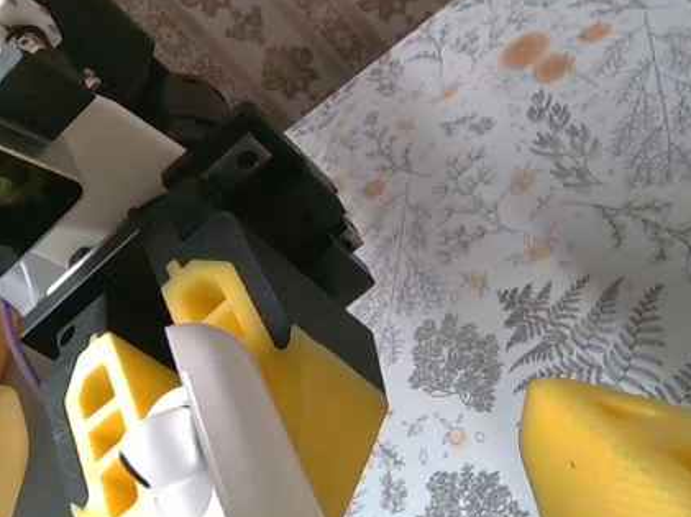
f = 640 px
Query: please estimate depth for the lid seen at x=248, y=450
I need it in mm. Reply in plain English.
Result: The depth of the lid seen at x=248, y=450 is 99 millimetres.
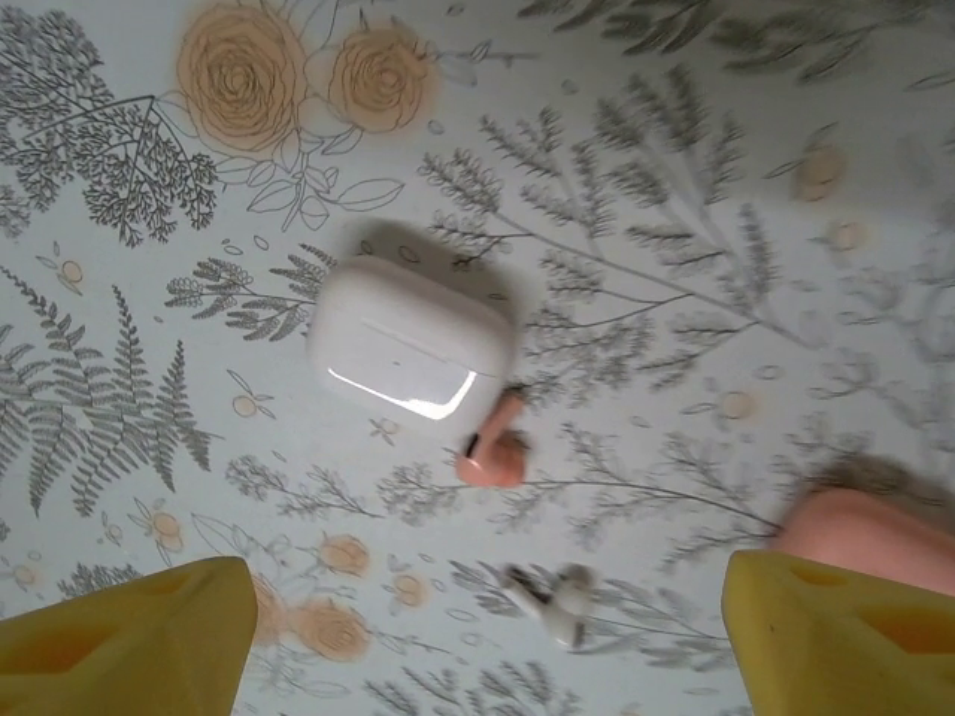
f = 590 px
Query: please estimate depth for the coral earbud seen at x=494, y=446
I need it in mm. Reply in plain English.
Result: The depth of the coral earbud seen at x=494, y=446 is 182 millimetres.
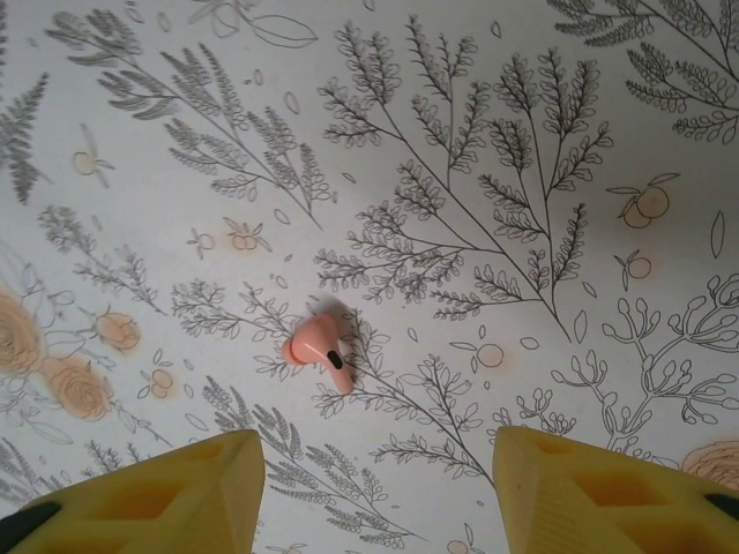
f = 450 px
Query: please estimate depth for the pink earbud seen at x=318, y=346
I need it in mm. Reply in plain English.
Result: The depth of the pink earbud seen at x=318, y=346 is 151 millimetres.
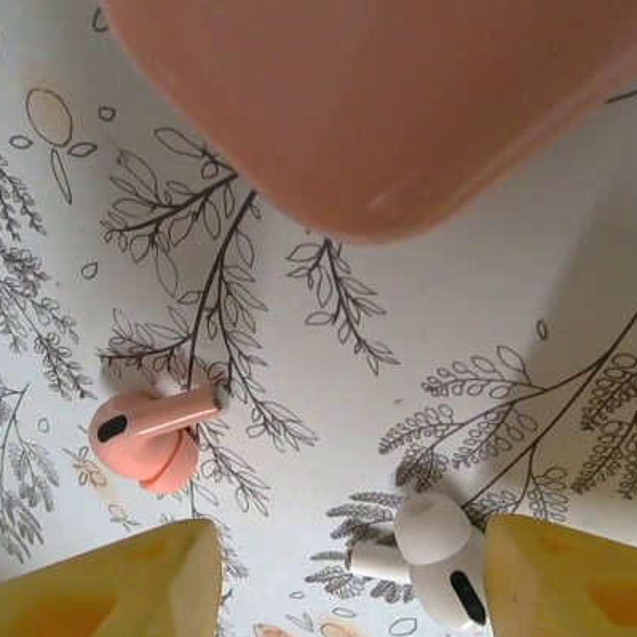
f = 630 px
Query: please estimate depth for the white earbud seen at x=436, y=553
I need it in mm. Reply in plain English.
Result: The depth of the white earbud seen at x=436, y=553 is 104 millimetres.
